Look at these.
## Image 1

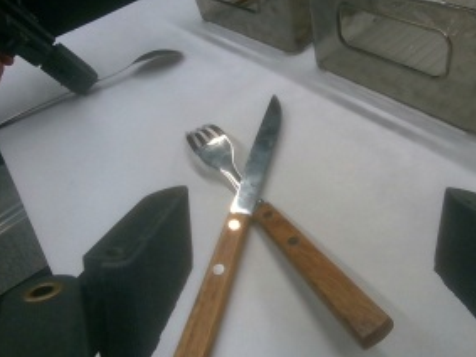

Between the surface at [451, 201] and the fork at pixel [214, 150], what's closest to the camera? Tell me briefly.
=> The closer one is the surface at [451, 201].
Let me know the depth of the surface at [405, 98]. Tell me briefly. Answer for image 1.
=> I'd estimate 237 millimetres.
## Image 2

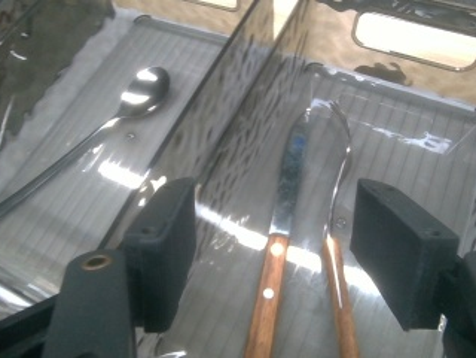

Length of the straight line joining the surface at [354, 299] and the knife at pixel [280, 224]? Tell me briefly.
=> About 65 millimetres, straight-line.
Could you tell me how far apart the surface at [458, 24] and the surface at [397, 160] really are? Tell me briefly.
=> roughly 92 millimetres
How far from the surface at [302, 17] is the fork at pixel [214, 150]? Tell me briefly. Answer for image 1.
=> Around 147 millimetres.
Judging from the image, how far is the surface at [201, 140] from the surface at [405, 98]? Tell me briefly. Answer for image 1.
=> It comes to 143 millimetres.
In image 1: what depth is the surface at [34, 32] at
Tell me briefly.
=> 321 millimetres from the camera.
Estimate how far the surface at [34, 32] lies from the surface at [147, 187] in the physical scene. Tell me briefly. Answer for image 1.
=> My estimate is 175 millimetres.
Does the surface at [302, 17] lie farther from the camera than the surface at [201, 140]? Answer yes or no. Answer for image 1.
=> yes
